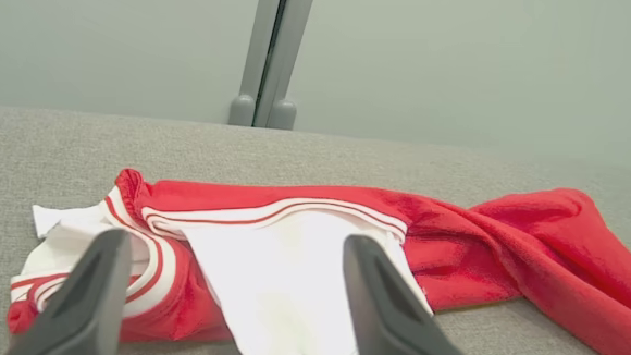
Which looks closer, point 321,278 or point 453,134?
point 321,278

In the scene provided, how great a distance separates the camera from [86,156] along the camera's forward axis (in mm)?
364

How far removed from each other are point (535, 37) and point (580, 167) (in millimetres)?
390

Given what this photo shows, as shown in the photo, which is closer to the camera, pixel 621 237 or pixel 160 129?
pixel 160 129

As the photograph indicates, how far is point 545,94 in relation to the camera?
3.357ft

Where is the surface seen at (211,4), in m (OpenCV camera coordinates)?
(-0.149, -0.246, 0.767)

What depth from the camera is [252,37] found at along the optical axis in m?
0.815

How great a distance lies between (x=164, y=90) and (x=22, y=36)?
0.713ft

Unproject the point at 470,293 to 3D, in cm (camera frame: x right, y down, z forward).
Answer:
(9.1, 7.0, 33.3)

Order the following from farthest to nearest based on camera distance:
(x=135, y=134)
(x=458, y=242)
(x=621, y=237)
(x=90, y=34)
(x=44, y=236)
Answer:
(x=90, y=34) → (x=621, y=237) → (x=135, y=134) → (x=458, y=242) → (x=44, y=236)

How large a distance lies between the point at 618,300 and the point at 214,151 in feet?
0.961

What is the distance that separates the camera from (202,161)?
40.5 cm

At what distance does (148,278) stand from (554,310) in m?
0.254

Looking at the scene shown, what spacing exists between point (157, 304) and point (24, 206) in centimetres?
13.6

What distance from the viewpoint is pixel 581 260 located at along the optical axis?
368 millimetres

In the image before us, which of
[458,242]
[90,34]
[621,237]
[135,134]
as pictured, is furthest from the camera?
[90,34]

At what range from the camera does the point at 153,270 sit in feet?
0.739

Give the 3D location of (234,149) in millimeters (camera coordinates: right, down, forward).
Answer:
(-67, -23, 441)

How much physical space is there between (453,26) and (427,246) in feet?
2.148

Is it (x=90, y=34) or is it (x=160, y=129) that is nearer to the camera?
(x=160, y=129)

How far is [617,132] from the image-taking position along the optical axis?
110.9 centimetres

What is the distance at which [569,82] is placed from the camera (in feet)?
3.347

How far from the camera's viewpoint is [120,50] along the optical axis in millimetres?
758
